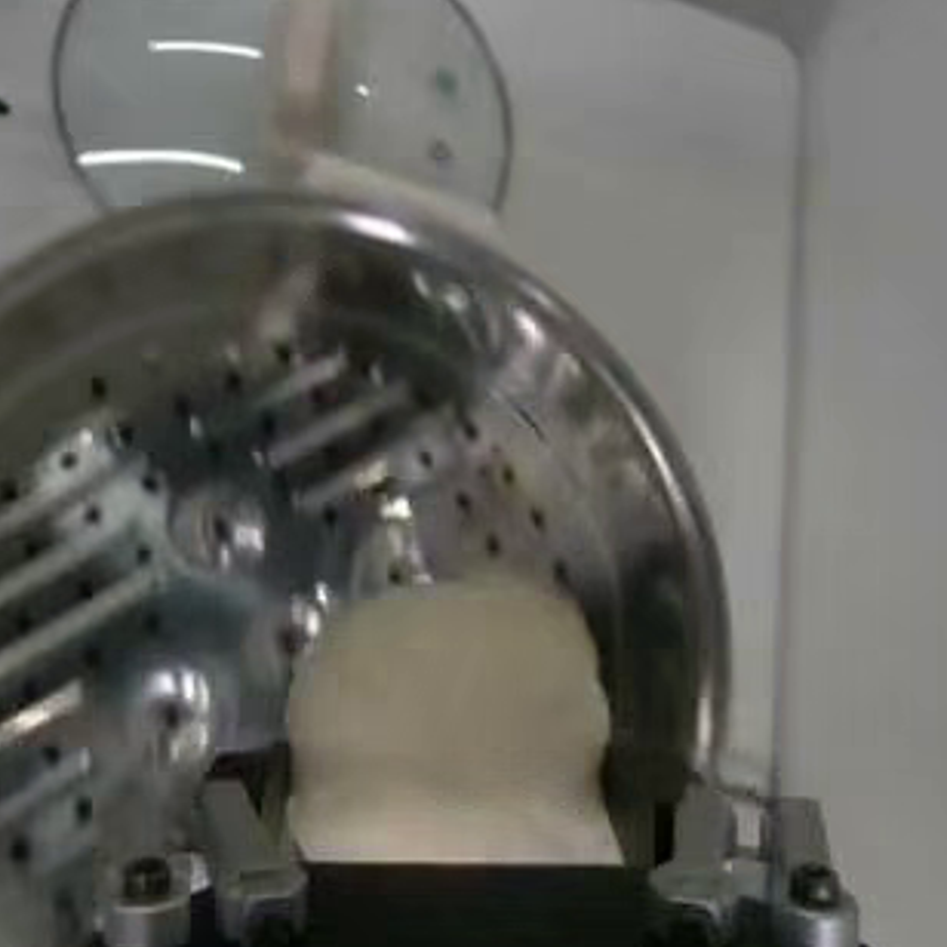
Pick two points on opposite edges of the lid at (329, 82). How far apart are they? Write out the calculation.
Real size ≈ 27.5 cm
Endpoints: (56, 81), (499, 84)
Size in the image = sqrt((499 - 56)^2 + (84 - 81)^2) = 443 px
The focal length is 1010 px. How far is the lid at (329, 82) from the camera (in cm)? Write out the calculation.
Depth = focal length * real size / size in the image = 1010 * 27.5 / 443 = 62.7 cm
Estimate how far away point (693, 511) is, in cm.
36.6
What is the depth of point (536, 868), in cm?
16.6
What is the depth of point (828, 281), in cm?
66.0
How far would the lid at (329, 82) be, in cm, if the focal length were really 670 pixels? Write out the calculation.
Depth = focal length * real size / size in the image = 670 * 27.5 / 443 = 41.6 cm
